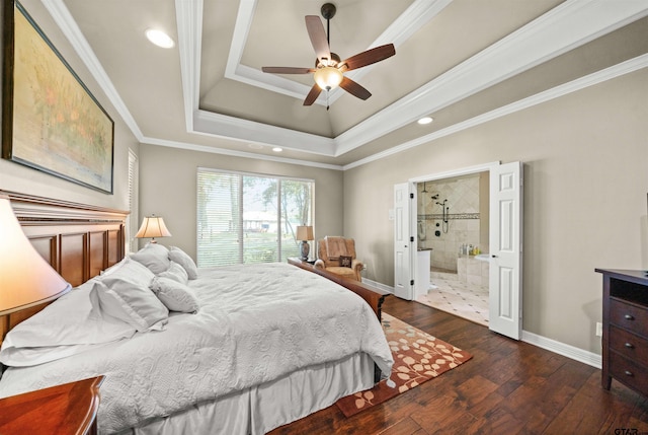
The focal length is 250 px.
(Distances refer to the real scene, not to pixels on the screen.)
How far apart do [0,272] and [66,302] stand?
89 cm

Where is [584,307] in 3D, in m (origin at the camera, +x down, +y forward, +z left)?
(0.85, 2.40, -2.47)

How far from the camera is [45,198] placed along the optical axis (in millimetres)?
1373

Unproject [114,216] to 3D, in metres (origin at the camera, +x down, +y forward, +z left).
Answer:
(-0.01, 2.54, 2.10)

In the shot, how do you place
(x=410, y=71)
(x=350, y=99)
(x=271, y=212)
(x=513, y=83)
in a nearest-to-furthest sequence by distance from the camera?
(x=513, y=83)
(x=410, y=71)
(x=350, y=99)
(x=271, y=212)

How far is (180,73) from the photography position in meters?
2.28

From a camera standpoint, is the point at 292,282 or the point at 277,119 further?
the point at 277,119

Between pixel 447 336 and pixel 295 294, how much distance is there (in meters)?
2.00

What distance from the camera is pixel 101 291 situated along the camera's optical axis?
4.43 feet

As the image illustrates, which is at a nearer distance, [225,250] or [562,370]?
[562,370]

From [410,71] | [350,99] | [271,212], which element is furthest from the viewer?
[271,212]

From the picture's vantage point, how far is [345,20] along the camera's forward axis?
101 inches

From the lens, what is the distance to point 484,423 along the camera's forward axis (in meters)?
1.68

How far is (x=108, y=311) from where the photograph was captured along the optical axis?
1.36 meters

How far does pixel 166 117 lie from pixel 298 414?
348cm

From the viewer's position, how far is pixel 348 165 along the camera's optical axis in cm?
561

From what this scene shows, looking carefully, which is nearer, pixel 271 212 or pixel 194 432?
pixel 194 432

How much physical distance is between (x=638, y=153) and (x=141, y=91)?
459cm

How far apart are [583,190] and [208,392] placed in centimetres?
349

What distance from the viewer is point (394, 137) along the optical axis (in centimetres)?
393

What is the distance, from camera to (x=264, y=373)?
1.53m

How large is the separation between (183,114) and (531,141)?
4005mm

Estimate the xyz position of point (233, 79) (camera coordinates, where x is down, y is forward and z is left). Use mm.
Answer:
(-1869, 3432, 1230)
